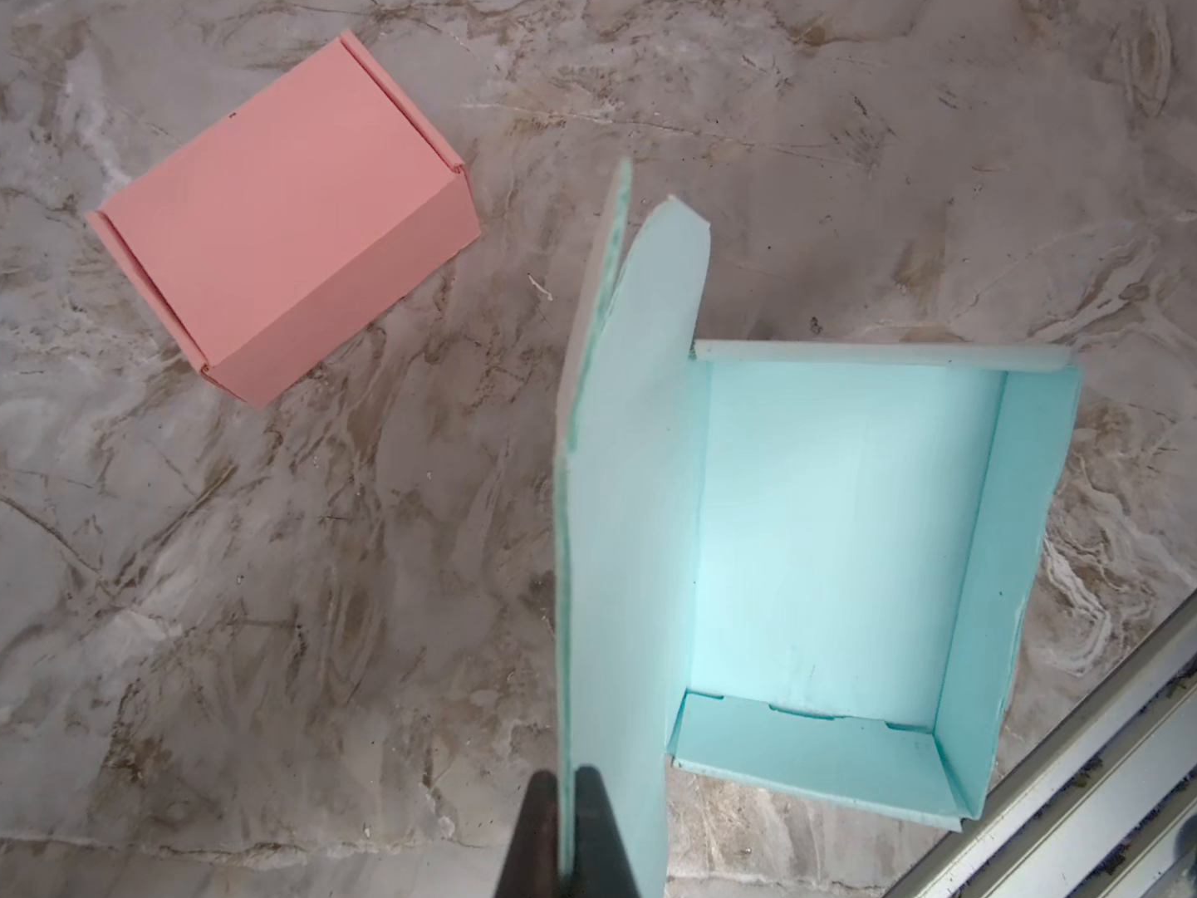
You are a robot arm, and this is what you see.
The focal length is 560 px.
Is the pink box at [292, 223] found to the left or right of the blue paper box at [853, 526] in this wrist-cam image?
1: left
2: right
=> 1
Fingers open to 4in. Is the pink box at [292, 223] narrow enough for them?
1: No
2: Yes
=> 1
Quick one: in the image, is the pink box at [292, 223] down or up from the blue paper box at [853, 526]?
1: down
2: up
=> 2
